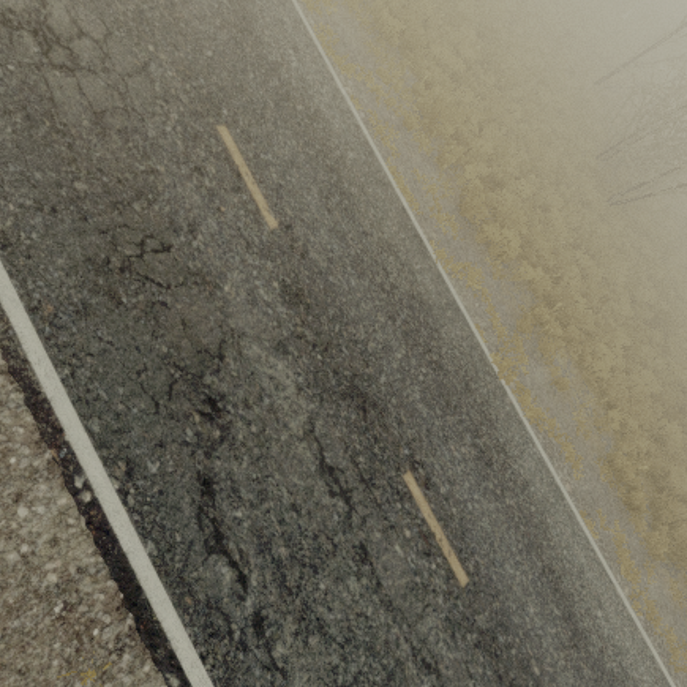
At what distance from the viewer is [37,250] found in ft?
17.1

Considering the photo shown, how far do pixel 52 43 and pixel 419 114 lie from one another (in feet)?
27.3

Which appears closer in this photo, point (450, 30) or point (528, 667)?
point (528, 667)

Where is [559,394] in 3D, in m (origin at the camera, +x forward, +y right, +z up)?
(11.80, 4.83, -1.08)

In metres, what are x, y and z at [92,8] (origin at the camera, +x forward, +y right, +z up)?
(6.46, -3.48, 4.64)

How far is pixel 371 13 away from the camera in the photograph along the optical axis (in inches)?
473

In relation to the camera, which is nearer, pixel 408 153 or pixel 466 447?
pixel 466 447

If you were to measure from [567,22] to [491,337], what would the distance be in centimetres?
2126

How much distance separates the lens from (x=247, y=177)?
24.1 feet

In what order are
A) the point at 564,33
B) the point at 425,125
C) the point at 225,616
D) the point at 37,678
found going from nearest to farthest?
the point at 37,678
the point at 225,616
the point at 425,125
the point at 564,33

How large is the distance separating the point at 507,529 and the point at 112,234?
749cm

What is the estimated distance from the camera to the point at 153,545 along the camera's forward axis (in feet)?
17.0

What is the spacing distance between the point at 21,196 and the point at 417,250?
6.69 metres

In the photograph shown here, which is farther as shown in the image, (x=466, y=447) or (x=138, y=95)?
(x=466, y=447)

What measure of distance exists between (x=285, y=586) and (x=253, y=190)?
5.27m

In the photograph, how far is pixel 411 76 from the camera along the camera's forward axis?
40.5ft

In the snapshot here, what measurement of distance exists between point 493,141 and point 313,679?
12.1m

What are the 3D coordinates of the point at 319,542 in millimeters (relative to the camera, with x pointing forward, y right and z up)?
(6344, -307, -2391)

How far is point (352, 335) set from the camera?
25.4 ft

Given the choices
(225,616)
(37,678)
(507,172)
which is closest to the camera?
(37,678)

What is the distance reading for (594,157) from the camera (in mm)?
17901

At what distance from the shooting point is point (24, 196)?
5.27 m

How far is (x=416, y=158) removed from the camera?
11.2m
